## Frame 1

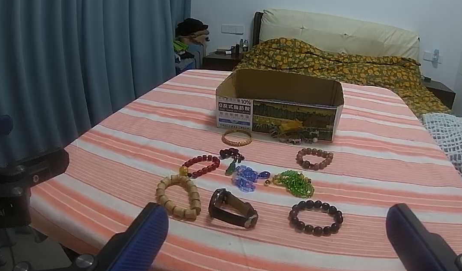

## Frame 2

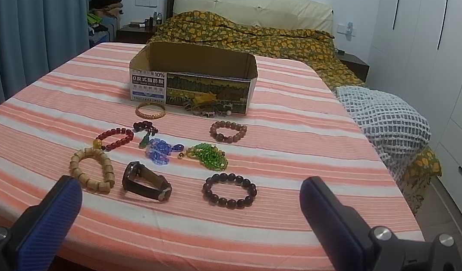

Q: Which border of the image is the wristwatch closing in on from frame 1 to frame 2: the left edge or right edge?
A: left edge
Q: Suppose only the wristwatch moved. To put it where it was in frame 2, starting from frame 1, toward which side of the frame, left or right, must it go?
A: left
